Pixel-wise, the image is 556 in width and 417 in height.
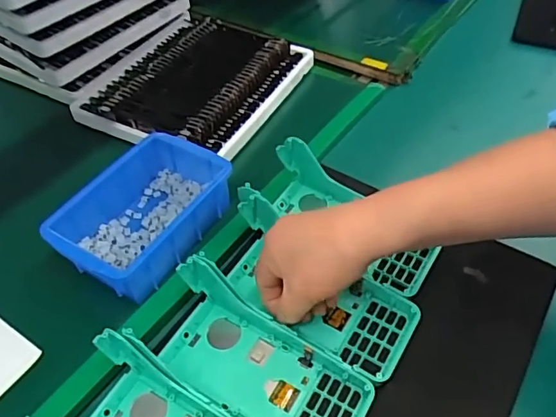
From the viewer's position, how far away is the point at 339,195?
1.576ft

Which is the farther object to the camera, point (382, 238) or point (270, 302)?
point (270, 302)

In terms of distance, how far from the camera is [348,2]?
0.74m

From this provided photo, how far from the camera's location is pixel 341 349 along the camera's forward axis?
38.5 cm

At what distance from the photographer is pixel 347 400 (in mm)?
360

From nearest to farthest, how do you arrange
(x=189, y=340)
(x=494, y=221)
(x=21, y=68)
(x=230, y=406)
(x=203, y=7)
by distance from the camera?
(x=494, y=221) → (x=230, y=406) → (x=189, y=340) → (x=21, y=68) → (x=203, y=7)

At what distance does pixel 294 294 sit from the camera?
1.149ft

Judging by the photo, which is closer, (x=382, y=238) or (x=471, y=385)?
(x=382, y=238)

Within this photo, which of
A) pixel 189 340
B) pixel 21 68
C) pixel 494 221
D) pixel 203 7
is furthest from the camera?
pixel 203 7

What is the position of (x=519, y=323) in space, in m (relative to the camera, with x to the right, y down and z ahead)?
(0.202, 0.096, 0.414)

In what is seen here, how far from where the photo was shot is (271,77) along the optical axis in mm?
589

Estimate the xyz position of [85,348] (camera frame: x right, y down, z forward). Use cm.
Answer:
(-15.5, 11.2, 39.6)

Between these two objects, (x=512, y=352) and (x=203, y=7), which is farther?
(x=203, y=7)

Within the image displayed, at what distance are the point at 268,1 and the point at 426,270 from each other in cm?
53.3

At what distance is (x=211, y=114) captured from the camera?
1.731 ft

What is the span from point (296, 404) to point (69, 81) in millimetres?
455

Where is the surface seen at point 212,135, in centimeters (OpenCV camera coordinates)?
(-6.8, -7.7, 52.0)

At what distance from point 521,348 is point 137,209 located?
35.9 cm

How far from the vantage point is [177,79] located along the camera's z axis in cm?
57.5

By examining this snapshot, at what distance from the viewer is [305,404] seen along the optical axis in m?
0.36

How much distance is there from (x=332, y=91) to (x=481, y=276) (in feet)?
0.92

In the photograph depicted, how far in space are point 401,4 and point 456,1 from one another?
7.6cm

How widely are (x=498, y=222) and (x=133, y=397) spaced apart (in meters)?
0.28
